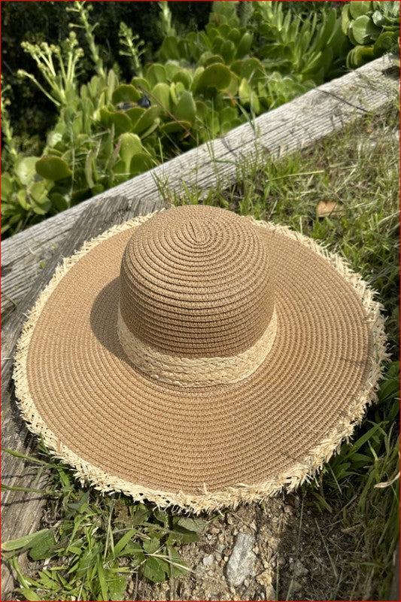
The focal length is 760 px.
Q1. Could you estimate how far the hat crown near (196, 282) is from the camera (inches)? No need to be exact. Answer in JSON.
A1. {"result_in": 32}

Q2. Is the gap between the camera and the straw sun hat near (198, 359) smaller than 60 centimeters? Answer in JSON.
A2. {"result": false}

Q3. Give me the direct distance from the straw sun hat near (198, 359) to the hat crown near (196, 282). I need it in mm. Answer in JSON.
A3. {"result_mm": 90}

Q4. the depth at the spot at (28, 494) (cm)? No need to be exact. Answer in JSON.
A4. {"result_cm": 87}

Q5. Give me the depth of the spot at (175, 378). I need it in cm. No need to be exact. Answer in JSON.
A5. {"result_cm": 87}

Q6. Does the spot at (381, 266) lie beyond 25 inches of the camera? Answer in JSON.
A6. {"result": true}

